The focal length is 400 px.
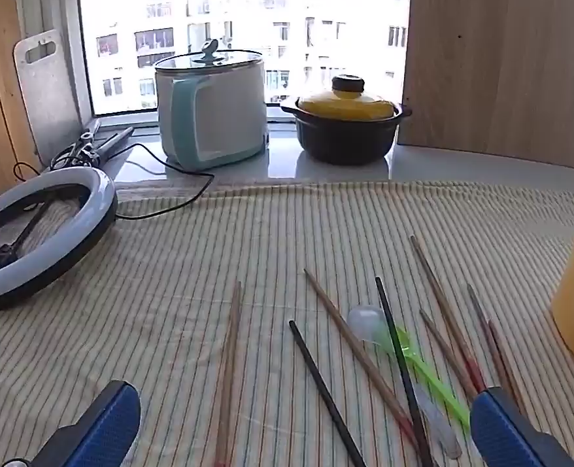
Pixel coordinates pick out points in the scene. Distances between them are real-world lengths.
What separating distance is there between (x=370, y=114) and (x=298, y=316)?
34.3cm

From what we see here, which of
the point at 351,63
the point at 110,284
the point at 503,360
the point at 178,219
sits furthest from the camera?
the point at 351,63

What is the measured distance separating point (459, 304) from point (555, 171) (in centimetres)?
48.7

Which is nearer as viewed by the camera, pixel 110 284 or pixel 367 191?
pixel 110 284

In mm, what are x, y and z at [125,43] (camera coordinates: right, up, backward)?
(-313, 375, -680)

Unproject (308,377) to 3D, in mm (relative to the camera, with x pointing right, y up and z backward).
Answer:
(15, -104, -281)

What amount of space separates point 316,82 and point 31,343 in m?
0.64

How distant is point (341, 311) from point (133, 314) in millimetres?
181

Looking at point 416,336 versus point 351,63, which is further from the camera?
point 351,63

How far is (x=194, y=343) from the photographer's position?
0.31 metres

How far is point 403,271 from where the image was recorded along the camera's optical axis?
0.38 metres

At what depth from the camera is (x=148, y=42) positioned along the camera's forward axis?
2.235ft

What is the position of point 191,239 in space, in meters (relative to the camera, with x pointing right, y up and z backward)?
(-0.101, -0.006, -0.421)

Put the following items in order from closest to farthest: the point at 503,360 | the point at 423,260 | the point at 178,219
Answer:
the point at 503,360 → the point at 423,260 → the point at 178,219

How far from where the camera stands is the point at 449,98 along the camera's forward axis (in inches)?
24.44

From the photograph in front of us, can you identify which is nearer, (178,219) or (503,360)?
(503,360)

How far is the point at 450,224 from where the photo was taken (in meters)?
0.45

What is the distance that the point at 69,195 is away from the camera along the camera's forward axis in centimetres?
47.4

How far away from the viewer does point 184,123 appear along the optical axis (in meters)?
0.49

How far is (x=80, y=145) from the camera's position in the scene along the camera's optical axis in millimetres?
655

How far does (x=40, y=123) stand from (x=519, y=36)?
32.75 inches

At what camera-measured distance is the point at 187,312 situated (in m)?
0.33

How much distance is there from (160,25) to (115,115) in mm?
207
